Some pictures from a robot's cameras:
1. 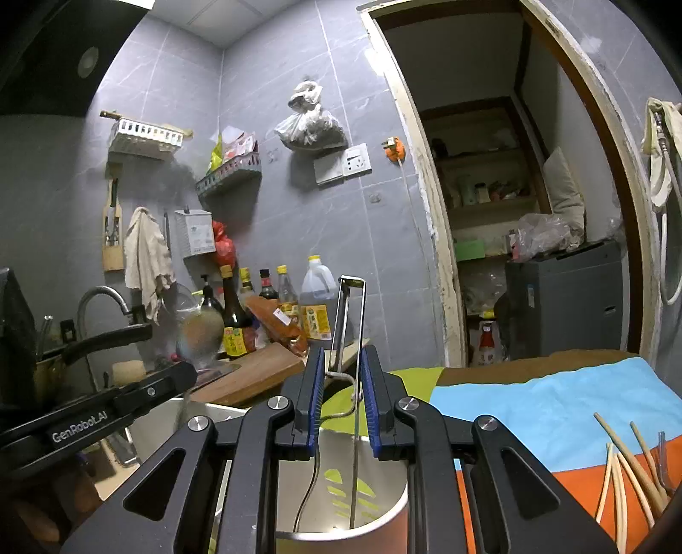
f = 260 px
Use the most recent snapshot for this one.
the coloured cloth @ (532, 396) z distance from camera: 23 centimetres
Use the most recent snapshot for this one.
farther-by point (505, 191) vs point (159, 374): 141 centimetres
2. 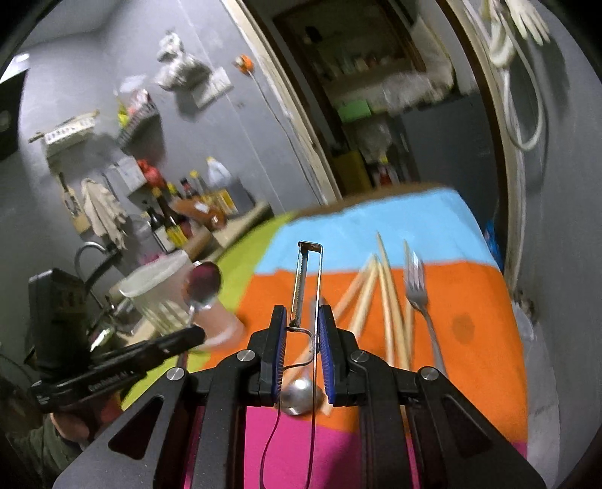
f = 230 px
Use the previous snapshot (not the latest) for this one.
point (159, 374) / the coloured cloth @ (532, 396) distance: 37 centimetres
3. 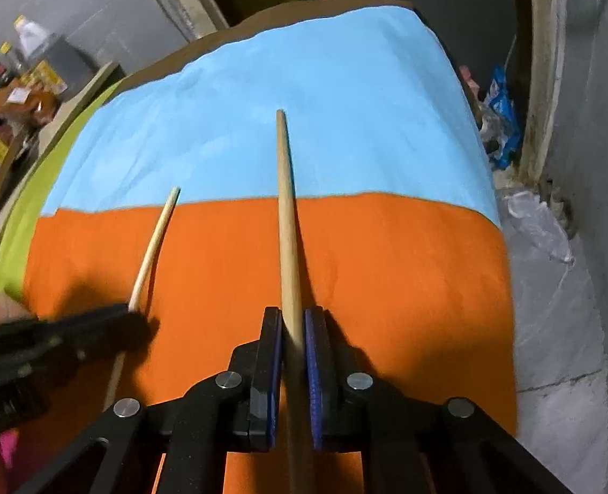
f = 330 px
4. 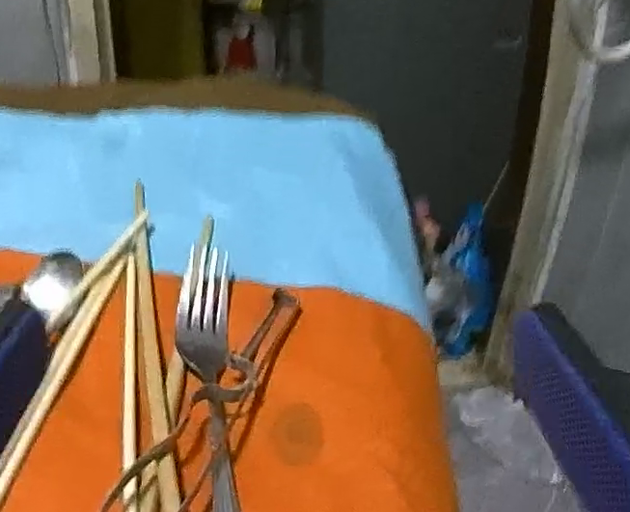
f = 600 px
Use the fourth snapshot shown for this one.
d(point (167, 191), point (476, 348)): 102 centimetres
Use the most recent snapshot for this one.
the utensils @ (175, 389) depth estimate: 24 centimetres
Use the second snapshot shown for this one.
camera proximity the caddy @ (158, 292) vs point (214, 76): the caddy @ (158, 292)
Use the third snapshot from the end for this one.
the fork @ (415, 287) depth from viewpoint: 22 centimetres
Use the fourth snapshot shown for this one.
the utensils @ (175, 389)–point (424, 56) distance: 104 centimetres
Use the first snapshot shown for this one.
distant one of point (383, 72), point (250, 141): point (250, 141)
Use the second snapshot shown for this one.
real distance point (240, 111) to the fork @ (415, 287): 77 centimetres
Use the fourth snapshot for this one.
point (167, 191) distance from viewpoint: 36 centimetres
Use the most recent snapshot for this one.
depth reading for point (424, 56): 113 centimetres
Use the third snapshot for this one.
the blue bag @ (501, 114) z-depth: 80 centimetres
